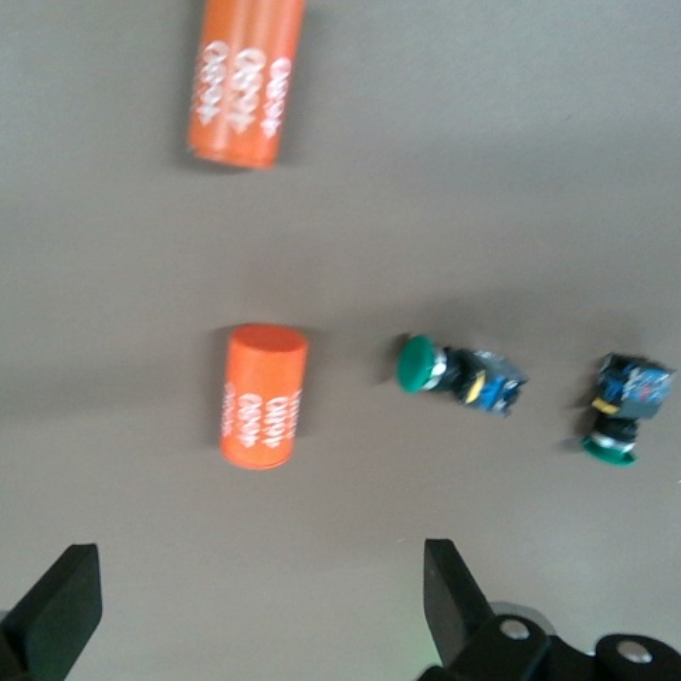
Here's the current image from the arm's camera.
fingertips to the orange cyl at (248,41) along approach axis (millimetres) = 103
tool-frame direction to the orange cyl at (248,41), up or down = up
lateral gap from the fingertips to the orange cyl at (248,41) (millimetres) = 13 left
